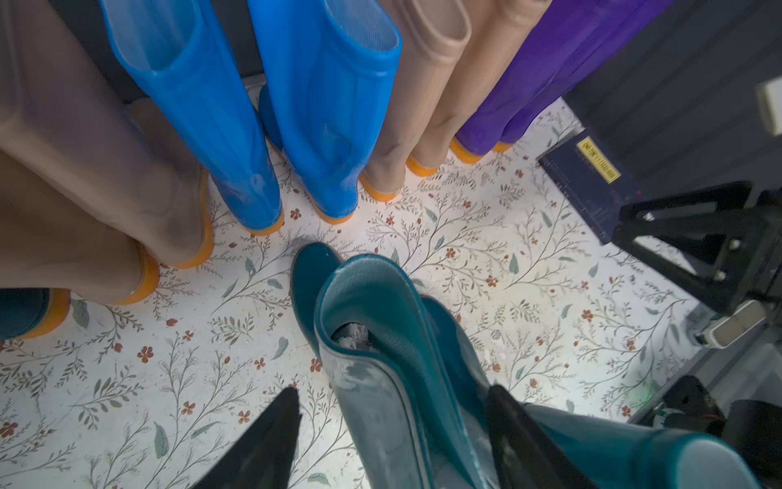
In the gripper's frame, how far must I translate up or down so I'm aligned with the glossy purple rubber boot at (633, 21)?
15.5 cm up

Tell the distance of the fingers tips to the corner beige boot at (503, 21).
~28.4 cm

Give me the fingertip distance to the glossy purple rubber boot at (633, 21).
~42.9 cm

